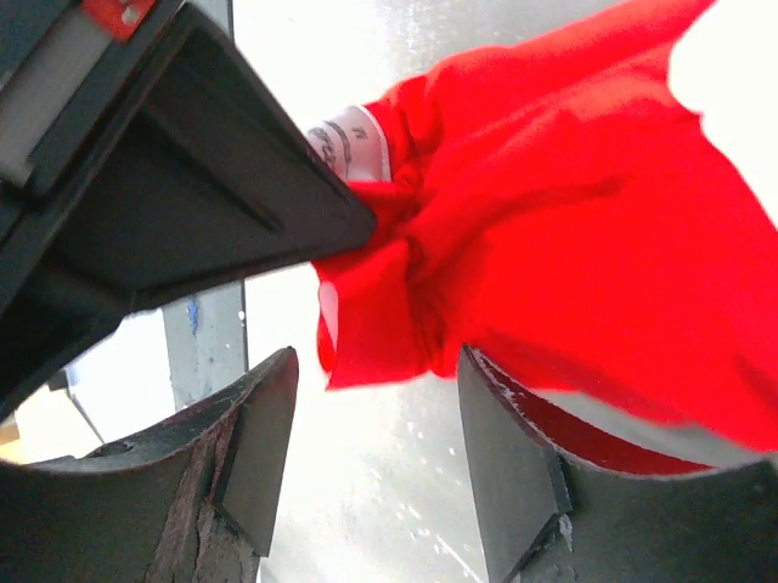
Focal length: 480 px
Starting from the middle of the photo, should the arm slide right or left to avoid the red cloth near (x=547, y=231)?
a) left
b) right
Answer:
a) left
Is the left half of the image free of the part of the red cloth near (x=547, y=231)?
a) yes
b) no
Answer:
a) yes
